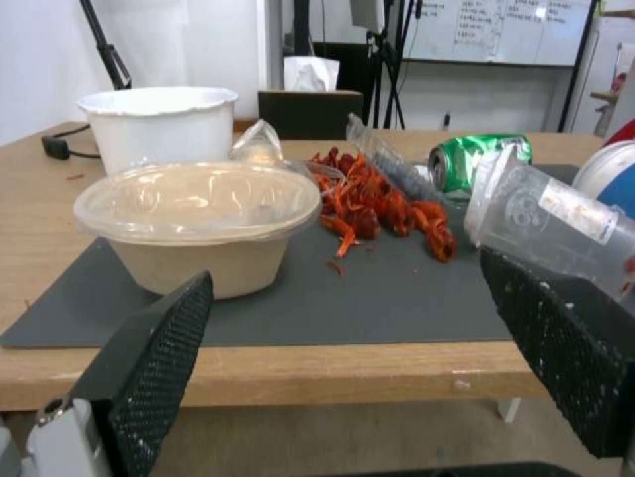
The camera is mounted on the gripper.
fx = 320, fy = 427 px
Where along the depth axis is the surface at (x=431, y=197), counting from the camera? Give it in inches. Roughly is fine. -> 17
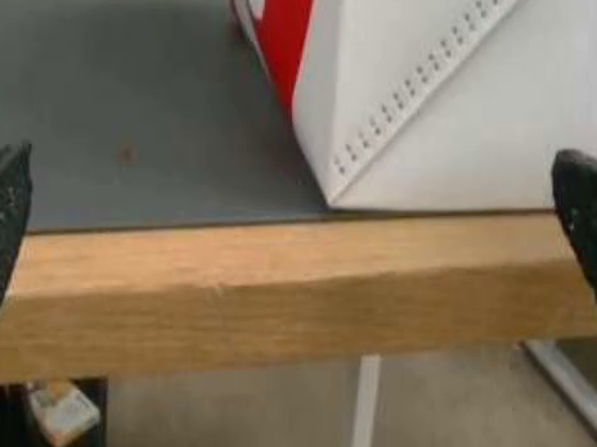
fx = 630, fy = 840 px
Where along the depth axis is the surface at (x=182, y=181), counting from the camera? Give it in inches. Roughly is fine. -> 9
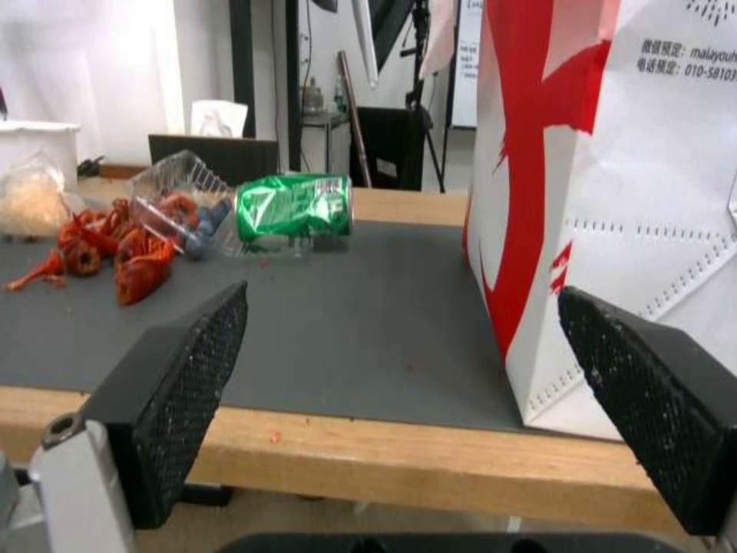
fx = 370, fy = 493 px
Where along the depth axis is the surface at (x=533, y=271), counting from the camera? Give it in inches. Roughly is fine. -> 9
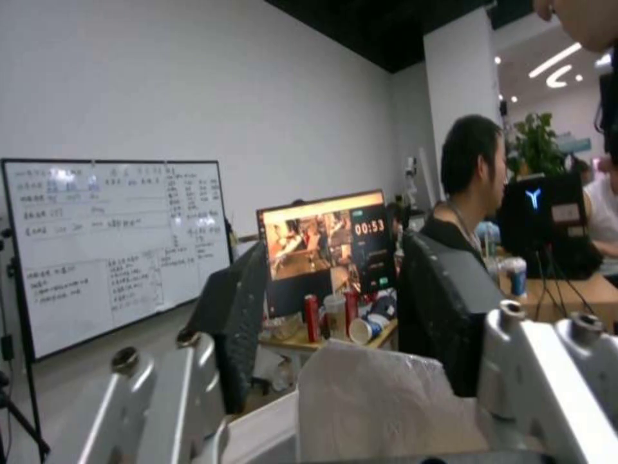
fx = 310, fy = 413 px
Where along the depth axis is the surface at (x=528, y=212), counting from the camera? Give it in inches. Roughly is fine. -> 56
